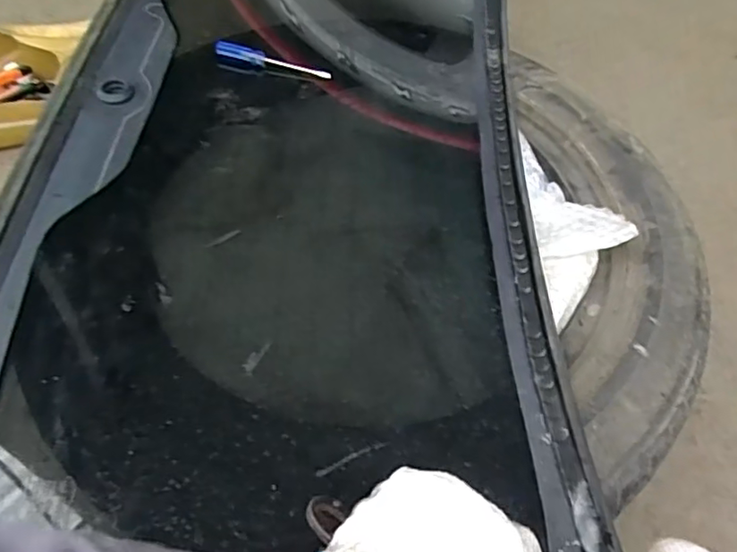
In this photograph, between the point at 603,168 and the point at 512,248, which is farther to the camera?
the point at 603,168

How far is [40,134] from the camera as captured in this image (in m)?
0.528

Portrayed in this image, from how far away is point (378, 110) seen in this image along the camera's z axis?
0.596m

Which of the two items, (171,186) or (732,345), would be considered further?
(732,345)

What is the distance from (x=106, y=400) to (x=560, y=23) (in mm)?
1005

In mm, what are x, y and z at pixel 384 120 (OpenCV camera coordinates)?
(16, -159, 590)

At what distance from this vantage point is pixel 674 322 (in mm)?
450

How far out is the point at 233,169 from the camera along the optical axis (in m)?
0.541

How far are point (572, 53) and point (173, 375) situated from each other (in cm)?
89.7

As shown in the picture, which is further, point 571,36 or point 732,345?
point 571,36

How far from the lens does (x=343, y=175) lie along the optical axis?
54.9 centimetres

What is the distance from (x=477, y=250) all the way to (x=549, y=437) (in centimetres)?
16.9

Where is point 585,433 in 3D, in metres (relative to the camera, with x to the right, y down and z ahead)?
(0.147, 0.107, 0.393)

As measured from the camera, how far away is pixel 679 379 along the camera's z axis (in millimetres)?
425

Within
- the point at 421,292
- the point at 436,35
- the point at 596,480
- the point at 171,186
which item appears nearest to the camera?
the point at 596,480

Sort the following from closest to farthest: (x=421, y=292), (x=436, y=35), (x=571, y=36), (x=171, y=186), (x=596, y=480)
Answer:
(x=596, y=480) → (x=421, y=292) → (x=171, y=186) → (x=436, y=35) → (x=571, y=36)

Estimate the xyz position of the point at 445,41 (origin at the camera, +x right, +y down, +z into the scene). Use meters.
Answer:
(0.088, -0.266, 0.656)

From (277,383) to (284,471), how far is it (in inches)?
2.50

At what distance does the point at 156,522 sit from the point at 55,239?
24.9 cm

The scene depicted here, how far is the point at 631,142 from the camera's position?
1.851 ft

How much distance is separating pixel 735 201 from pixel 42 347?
2.882 ft

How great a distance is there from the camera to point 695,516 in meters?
0.577

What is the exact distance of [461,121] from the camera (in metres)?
0.591
